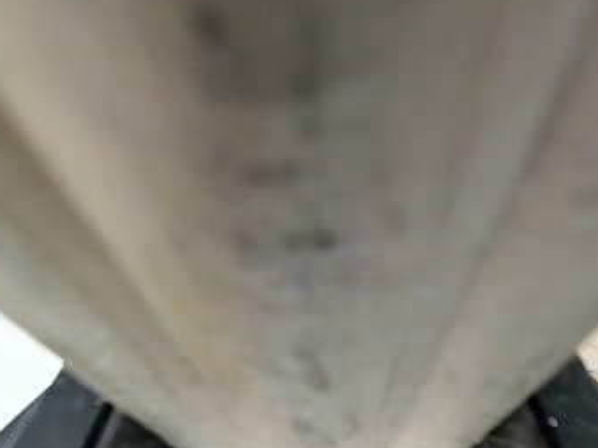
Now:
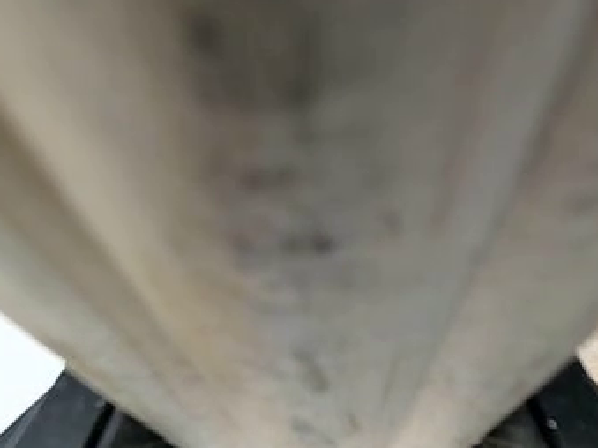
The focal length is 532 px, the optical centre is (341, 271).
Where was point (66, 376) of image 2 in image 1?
on the gripper
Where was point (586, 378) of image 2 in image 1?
on the gripper
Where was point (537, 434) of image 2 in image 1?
on the gripper
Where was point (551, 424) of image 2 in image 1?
on the gripper
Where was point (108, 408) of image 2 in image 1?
on the gripper
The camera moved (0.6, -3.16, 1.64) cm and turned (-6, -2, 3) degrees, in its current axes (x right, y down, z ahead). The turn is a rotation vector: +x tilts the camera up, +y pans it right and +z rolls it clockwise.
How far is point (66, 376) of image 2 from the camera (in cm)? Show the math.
Match in image 1: it moves with the camera, so can't triangulate
Depth ~ 6.5 cm
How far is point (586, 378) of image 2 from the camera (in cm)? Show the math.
Match in image 1: it moves with the camera, so can't triangulate
Depth ~ 6.5 cm
